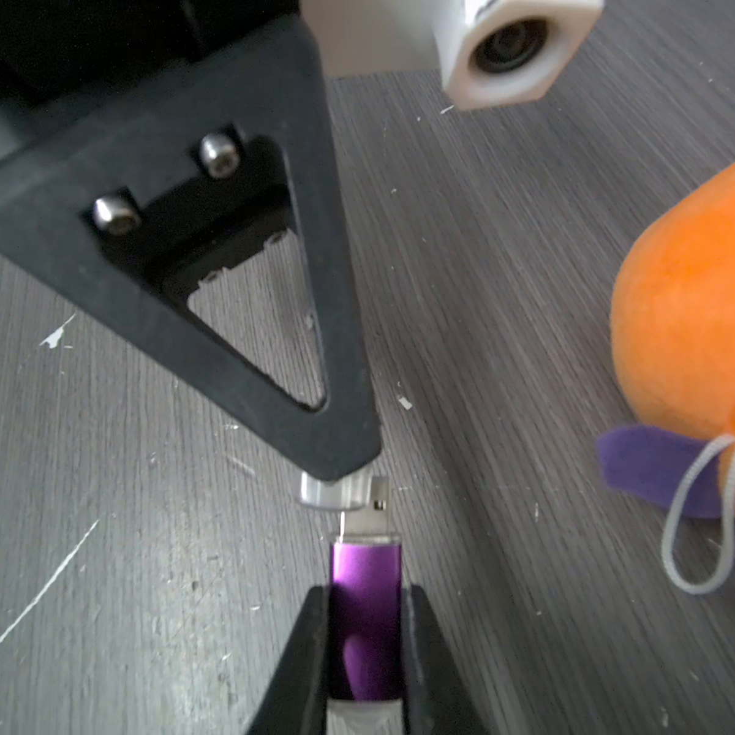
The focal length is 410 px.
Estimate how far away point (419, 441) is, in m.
0.16
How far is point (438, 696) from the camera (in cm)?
6.8
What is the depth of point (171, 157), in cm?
7.3
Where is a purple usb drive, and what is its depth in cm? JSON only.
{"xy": [364, 570], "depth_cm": 9.2}
